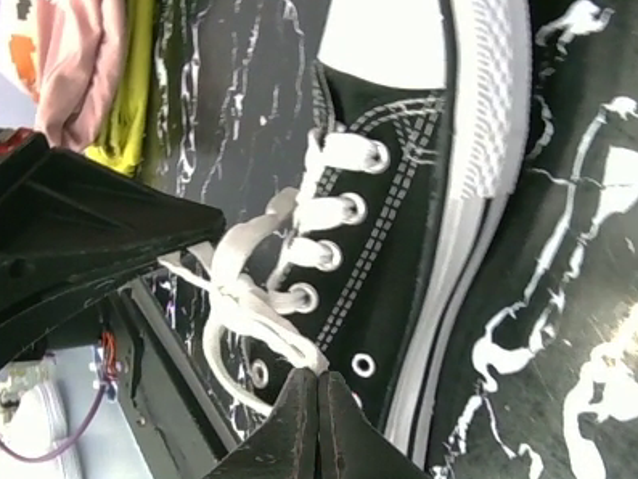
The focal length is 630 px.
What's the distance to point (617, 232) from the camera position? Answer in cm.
17.8 cm
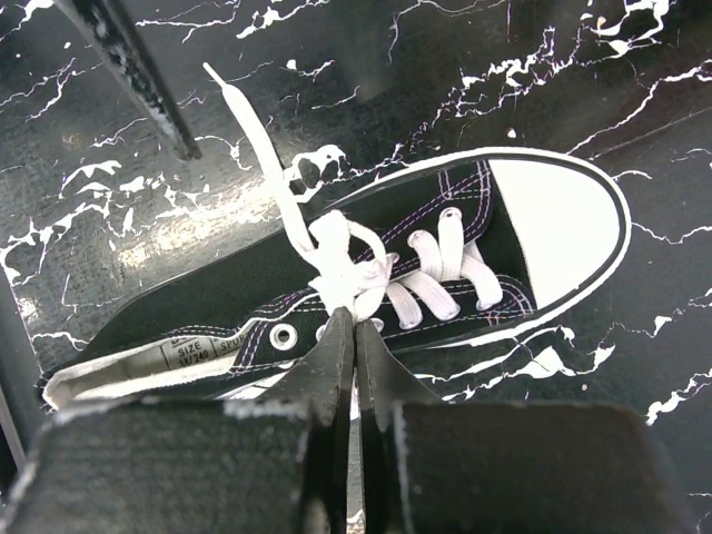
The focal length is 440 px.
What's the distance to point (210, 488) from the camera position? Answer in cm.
3.0 cm
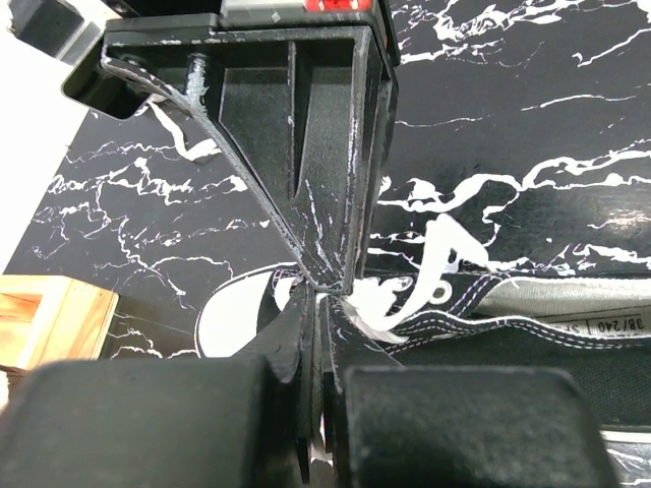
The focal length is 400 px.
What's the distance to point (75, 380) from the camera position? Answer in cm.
3.3 cm
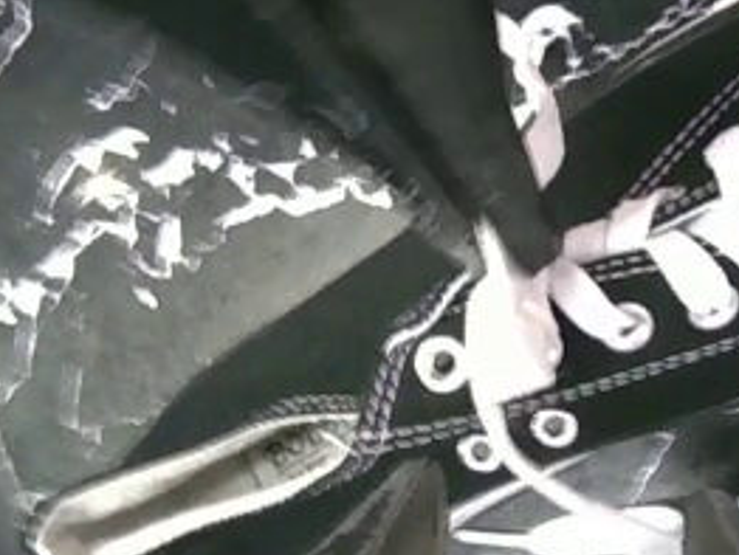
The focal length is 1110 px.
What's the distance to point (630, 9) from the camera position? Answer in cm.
26.7 cm
